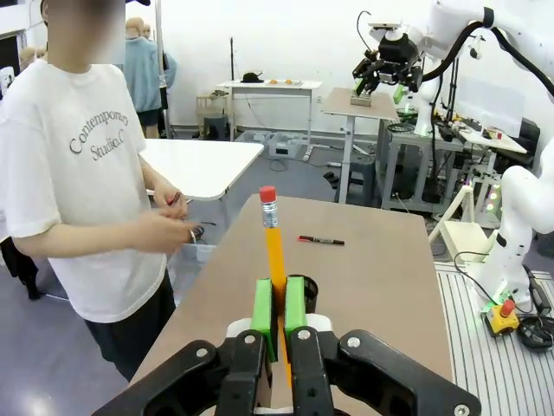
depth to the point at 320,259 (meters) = 0.82
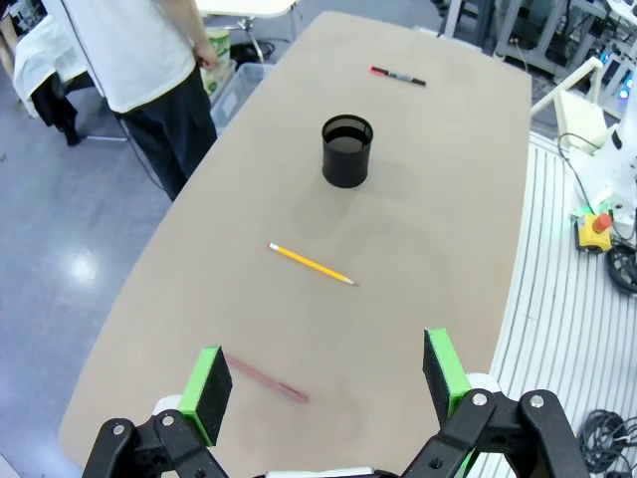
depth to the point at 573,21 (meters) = 1.68
